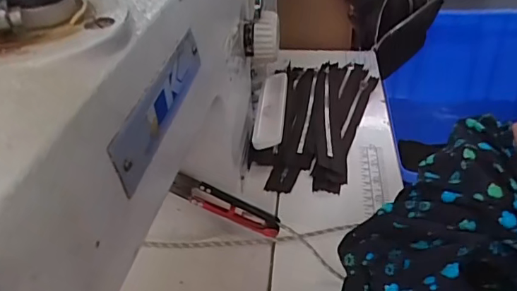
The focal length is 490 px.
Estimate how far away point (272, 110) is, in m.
0.418
